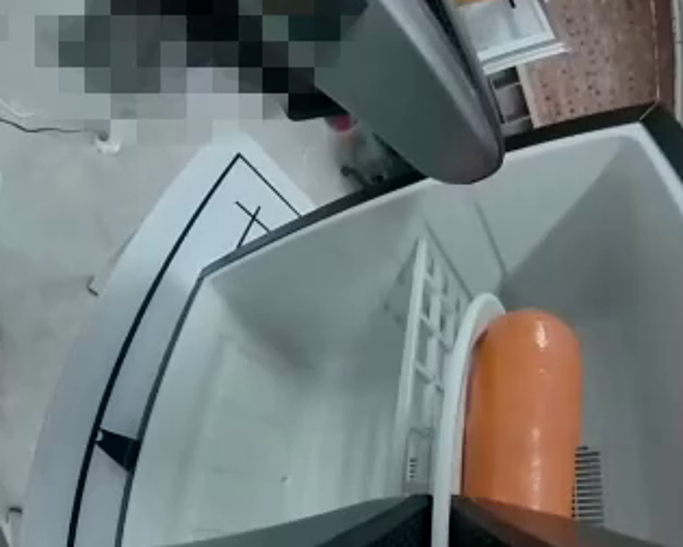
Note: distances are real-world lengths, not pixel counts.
So how far is the spot at (553, 235) from the spot at (512, 120)?
286.2 cm

Tell me how far into the scene the spot at (497, 48) sits, measured from the camera.
140.7 cm

Work out which of the spot at (553, 235) and the spot at (612, 135) is closer to the camera.
the spot at (612, 135)

distance camera the spot at (285, 163)
180.1 cm

How far away from the viewer does the spot at (553, 146) sit?
16.6 cm

How far is it from the spot at (553, 146) over to the spot at (497, 48)?
174.3 cm

Estimate the distance between the camera and the spot at (512, 174).
18.5 cm

Report the depth value at the spot at (512, 120).
244.7 cm

